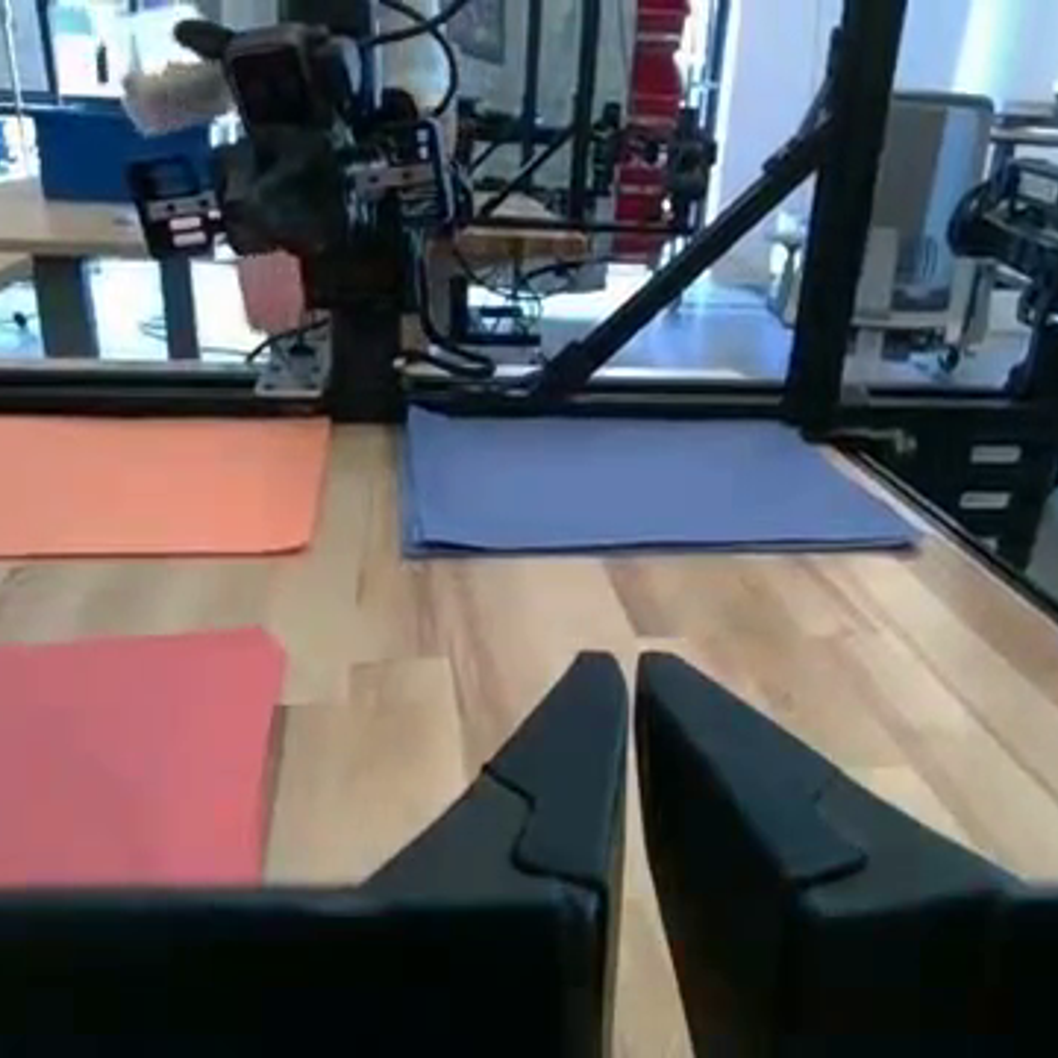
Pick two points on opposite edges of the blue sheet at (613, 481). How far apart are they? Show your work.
Actual span ≈ 32.8 cm
Opposite edges: (404, 481), (853, 481)
Span in the image = 853 - 404 = 449 px
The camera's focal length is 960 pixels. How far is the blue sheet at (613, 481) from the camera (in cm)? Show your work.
Depth = focal length × actual span / span in the image = 960 × 32.8 / 449 = 70.1 cm
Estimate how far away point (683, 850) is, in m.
0.083
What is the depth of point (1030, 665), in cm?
45.9
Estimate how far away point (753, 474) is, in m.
0.708
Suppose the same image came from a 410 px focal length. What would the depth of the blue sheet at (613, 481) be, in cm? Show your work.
Depth = focal length × actual span / span in the image = 410 × 32.8 / 449 = 30.0 cm
